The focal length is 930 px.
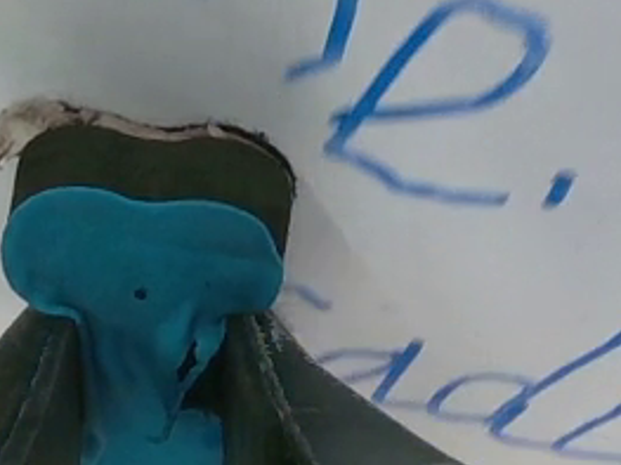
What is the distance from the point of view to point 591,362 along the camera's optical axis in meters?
0.164

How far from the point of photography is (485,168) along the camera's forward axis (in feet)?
0.417

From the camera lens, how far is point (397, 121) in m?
0.122

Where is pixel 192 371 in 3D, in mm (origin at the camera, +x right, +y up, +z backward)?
(-17, -19, -129)

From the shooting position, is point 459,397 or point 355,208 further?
point 459,397

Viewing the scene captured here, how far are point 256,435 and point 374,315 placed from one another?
6.1 centimetres

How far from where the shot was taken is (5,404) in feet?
0.304

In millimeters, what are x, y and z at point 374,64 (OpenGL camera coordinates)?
(7, 20, -114)

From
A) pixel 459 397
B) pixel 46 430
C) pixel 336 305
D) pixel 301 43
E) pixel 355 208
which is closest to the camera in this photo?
pixel 46 430

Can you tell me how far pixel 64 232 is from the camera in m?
0.114

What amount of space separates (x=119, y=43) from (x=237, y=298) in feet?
0.120

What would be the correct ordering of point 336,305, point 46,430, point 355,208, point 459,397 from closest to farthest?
point 46,430 < point 355,208 < point 336,305 < point 459,397

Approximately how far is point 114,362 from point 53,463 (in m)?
0.049

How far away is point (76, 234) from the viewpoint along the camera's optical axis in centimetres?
11.4

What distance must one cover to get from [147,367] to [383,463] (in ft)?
0.170

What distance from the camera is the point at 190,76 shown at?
0.120 meters

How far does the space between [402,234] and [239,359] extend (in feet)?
0.113

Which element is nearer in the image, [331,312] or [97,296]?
[97,296]

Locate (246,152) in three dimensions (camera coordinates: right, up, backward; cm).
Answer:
(-0.9, 1.0, -12.1)

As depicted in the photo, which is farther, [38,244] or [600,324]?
[600,324]

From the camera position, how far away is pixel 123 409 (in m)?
0.135

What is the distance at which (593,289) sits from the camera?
0.147m
